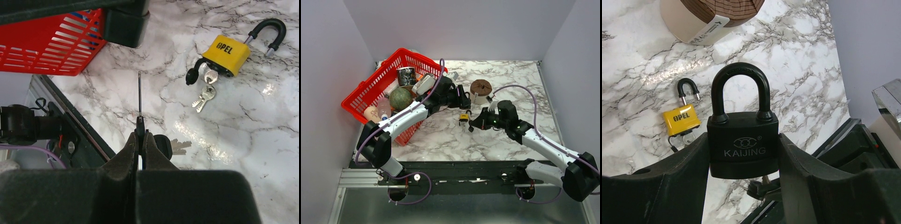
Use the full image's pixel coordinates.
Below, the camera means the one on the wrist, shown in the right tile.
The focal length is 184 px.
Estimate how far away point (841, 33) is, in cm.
57.2
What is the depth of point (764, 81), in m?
0.125
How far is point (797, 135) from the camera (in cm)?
46.7
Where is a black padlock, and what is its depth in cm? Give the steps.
Pixel: (742, 140)
Opposite edges: (742, 62), (742, 179)
Apparent size = 179 - 62 = 117 px
Physical size ~ 8.5 cm
Distance = focal length * physical size / apparent size = 184 * 8.5 / 117 = 13.4 cm
